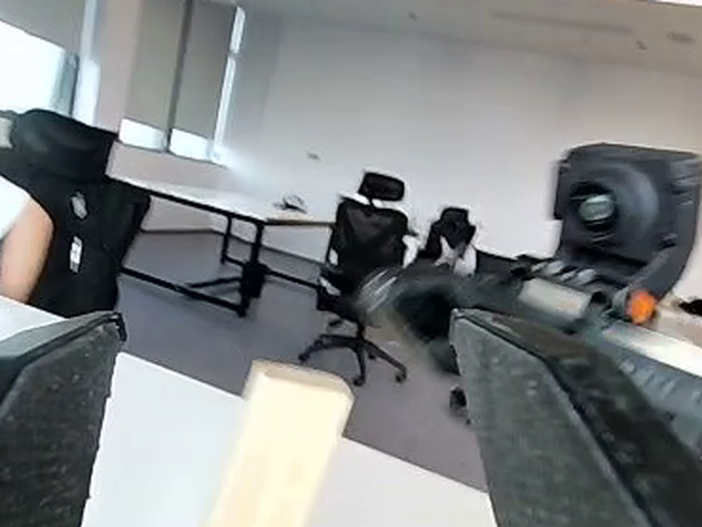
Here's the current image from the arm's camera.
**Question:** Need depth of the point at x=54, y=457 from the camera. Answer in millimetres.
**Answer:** Maybe 69 millimetres.

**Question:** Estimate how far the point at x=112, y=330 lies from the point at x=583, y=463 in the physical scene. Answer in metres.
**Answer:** Roughly 0.072 metres.

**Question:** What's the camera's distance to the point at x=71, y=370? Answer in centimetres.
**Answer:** 7.6 centimetres from the camera.

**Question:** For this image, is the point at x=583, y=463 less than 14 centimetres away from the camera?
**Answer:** Yes.

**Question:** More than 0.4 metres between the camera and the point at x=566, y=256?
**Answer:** No.

